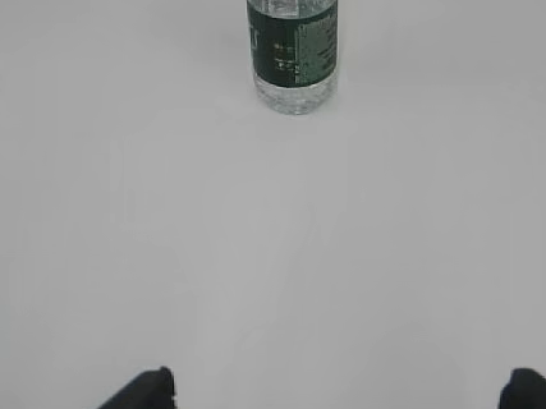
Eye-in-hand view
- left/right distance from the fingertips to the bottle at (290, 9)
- 20 mm to the left
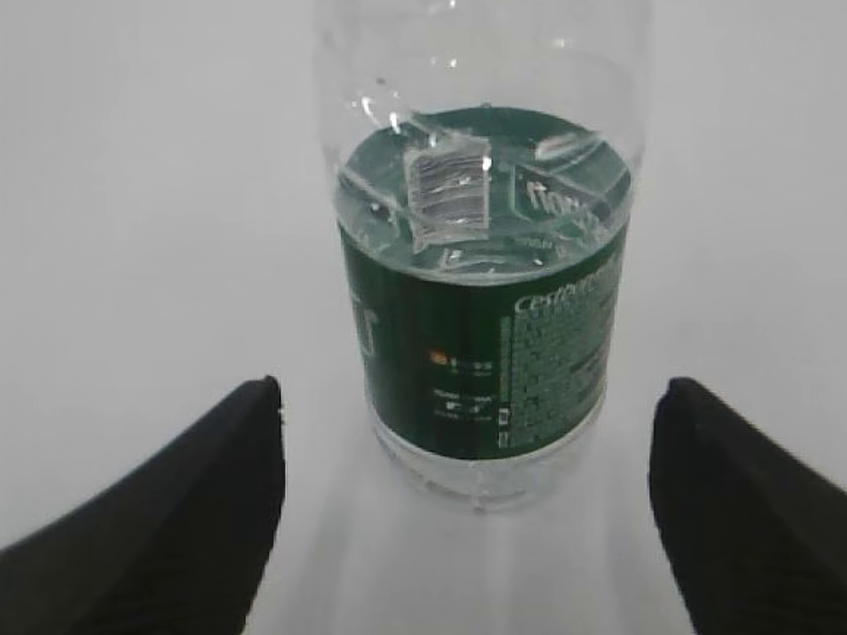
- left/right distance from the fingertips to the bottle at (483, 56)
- 14 mm to the right
